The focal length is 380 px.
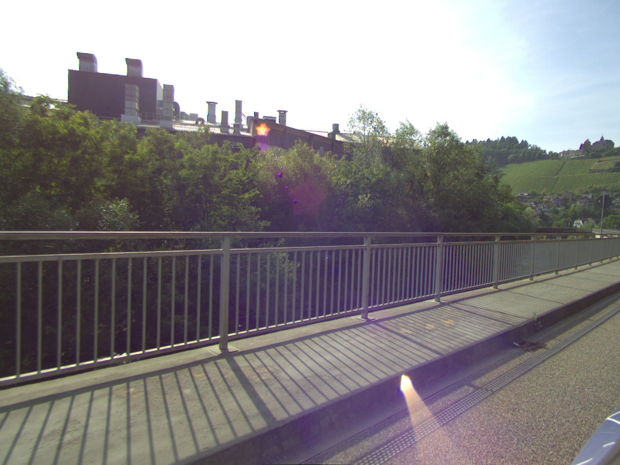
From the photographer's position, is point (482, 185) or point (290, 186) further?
point (482, 185)

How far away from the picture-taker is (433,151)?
3959 cm

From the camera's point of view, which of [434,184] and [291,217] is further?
[434,184]

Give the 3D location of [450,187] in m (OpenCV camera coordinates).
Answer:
(14.96, -4.59, 40.83)

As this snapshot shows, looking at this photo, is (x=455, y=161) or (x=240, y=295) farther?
(x=455, y=161)

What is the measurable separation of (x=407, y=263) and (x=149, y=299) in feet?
54.1

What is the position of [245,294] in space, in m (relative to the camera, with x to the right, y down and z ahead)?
(-3.12, 2.88, 18.53)

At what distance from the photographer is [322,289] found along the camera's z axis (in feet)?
84.0

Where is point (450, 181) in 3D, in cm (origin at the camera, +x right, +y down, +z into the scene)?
(1553, -544, 4251)

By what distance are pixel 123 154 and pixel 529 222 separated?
64924 millimetres

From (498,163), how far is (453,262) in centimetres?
4621

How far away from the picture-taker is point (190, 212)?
70.8ft

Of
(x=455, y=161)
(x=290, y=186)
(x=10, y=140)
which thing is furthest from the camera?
(x=455, y=161)

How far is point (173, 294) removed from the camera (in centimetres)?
1951

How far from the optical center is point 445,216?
124 ft

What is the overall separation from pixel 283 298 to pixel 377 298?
1417 centimetres

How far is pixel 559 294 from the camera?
7.96 metres

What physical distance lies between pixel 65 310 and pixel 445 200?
36307mm

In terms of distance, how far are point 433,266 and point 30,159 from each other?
22.5 metres

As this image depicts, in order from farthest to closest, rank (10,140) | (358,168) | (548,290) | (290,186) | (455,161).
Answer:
(455,161), (358,168), (290,186), (10,140), (548,290)

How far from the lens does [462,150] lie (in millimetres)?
42069

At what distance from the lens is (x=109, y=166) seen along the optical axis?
21.9m

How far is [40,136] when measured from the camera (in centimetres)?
1694
